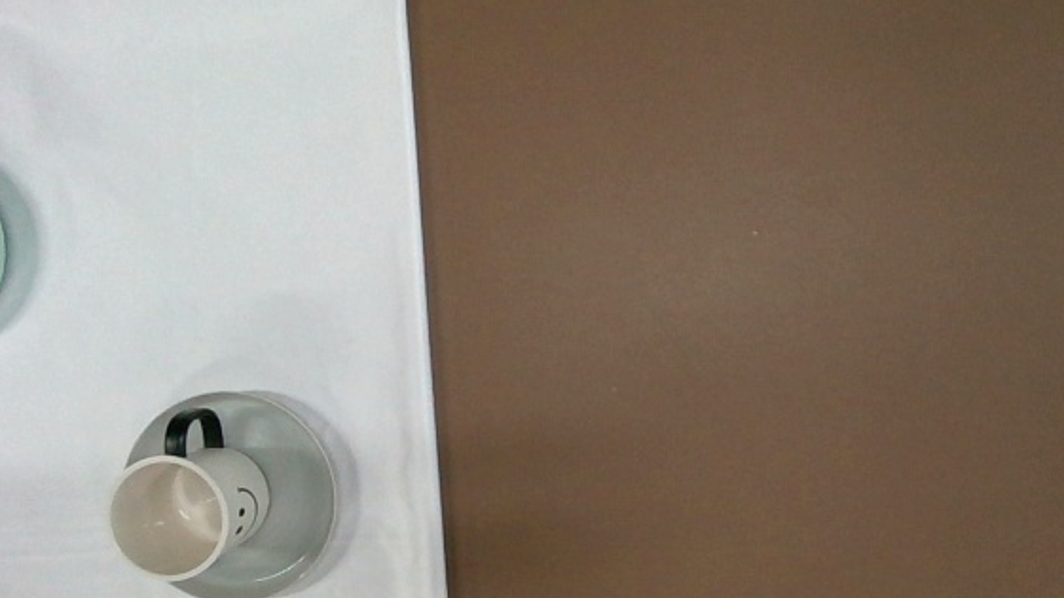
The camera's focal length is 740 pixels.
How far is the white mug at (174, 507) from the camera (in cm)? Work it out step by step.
Actual span ≈ 11.9 cm
Edges: (122, 550), (240, 454)
Span in pixels = √((240 - 122)² + (550 - 454)²) = 152 px
Depth = focal length × actual span / span in pixels = 740 × 11.9 / 152 = 57.9 cm
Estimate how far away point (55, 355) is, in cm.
63.5
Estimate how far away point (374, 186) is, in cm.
62.2
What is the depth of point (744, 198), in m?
0.620
